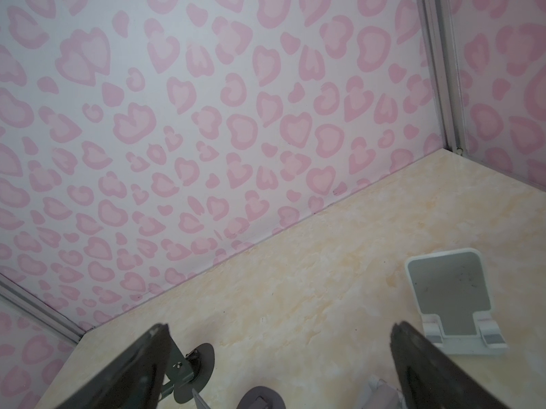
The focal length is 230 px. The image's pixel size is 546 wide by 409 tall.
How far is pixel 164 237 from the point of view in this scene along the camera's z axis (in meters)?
0.62

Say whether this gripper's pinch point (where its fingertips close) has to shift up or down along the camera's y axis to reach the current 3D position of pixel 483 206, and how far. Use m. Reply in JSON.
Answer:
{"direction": "up", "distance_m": 0.048}

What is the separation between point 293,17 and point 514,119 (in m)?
0.41

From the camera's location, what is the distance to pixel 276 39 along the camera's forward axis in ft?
1.44

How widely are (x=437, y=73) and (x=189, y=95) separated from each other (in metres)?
0.50

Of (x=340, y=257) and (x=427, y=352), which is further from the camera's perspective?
(x=340, y=257)

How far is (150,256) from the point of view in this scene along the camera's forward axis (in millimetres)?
649

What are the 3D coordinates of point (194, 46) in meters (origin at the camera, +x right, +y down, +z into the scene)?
(-0.149, -0.282, 0.442)

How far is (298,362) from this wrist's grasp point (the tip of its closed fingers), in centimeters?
27.3

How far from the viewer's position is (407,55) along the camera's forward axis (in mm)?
450

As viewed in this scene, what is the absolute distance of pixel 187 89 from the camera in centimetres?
47.4

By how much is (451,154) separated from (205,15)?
1.788ft

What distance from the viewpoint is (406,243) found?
14.45 inches

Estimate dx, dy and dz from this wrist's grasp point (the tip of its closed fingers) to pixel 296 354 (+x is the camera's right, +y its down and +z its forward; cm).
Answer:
(3.3, 15.1, 23.2)

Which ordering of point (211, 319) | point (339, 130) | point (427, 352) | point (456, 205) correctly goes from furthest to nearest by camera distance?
1. point (339, 130)
2. point (211, 319)
3. point (456, 205)
4. point (427, 352)

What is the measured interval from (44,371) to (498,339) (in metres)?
1.04

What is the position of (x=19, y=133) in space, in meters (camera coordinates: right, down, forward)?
(-0.542, -0.143, 0.506)

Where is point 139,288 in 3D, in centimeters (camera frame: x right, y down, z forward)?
(-39.9, 23.6, 69.7)

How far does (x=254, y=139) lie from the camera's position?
51.7cm

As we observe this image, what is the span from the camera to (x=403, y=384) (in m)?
0.08

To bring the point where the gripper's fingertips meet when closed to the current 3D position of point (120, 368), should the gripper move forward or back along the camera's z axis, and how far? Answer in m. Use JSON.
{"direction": "back", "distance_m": 0.023}

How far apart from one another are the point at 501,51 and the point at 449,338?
0.41 meters

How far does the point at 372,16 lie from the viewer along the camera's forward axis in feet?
1.39

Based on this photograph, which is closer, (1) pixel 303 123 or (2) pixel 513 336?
(2) pixel 513 336

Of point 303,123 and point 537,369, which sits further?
point 303,123

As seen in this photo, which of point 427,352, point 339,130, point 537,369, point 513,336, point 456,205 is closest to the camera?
point 427,352

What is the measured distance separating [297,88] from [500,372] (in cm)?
48.5
